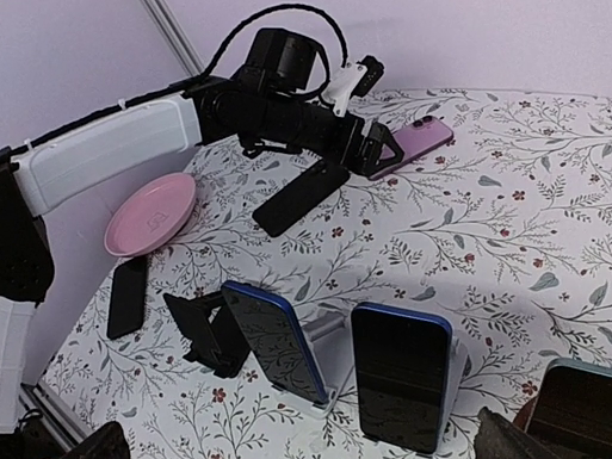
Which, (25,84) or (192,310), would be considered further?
(25,84)

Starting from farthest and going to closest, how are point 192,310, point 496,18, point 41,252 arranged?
point 496,18 → point 192,310 → point 41,252

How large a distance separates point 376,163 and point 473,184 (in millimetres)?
130

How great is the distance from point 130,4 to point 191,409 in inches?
29.55

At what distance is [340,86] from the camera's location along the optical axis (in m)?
0.48

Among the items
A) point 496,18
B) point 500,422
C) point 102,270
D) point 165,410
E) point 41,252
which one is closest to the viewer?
point 500,422

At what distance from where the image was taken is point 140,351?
1.692 feet

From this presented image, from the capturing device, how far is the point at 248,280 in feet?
1.72

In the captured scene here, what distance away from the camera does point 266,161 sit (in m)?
0.69

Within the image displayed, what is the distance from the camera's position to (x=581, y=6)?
41.3 centimetres

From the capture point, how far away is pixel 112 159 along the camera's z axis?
12.98 inches

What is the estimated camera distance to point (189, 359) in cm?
45.4

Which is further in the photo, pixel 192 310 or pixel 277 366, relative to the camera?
pixel 192 310

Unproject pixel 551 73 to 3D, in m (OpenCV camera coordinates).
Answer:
(0.378, -0.241, 0.516)

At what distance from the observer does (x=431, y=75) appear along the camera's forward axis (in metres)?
0.63

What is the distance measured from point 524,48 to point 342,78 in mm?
296

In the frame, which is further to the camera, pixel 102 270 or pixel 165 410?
pixel 102 270

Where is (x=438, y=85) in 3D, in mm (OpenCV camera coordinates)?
(226, -246, 639)

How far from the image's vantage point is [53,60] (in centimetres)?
58.3

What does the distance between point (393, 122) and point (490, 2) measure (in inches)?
9.78

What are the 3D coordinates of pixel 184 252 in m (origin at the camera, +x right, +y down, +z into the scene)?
(-0.190, 0.035, 0.616)

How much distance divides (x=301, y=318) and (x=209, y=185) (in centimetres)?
35.5

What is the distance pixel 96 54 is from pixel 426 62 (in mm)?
600
